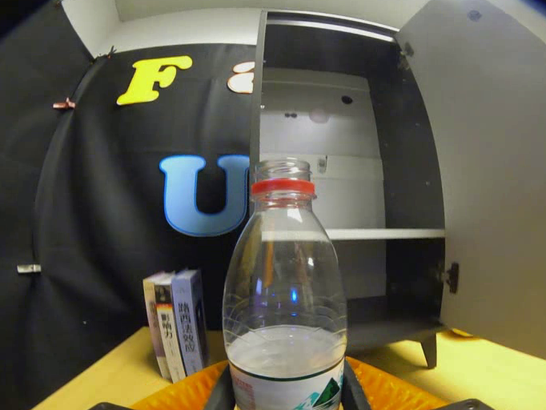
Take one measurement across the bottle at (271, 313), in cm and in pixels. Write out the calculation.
True span ~ 5.5 cm
Edges: (223, 316), (347, 309)
Span in the image = sqrt((347 - 223)**2 + (316 - 309)**2) = 124 px
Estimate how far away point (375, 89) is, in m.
0.652
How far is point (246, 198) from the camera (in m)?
0.803
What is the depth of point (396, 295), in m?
0.605
